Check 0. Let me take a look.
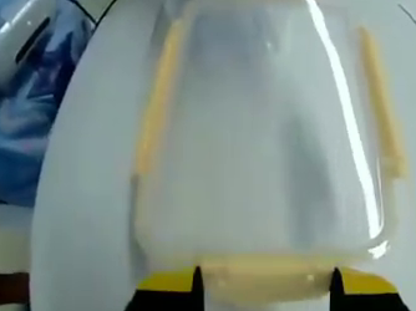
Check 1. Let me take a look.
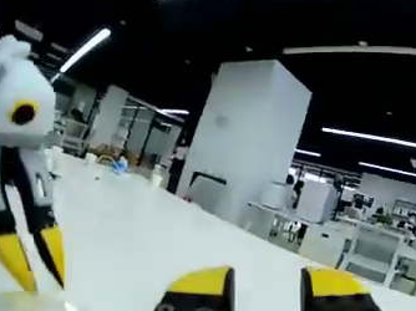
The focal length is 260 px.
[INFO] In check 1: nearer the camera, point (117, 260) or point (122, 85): Point (117, 260).
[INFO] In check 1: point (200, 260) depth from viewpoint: 69.3 cm.
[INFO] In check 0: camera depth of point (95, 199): 20.7 cm.
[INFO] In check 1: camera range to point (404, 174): 412.5 cm.
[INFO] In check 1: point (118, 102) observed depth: 571.2 cm.
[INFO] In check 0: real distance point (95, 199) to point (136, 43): 20.7 cm.
